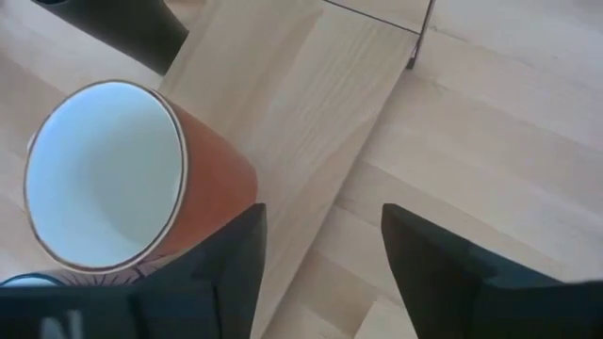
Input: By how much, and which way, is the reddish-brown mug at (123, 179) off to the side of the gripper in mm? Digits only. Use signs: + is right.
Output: -100
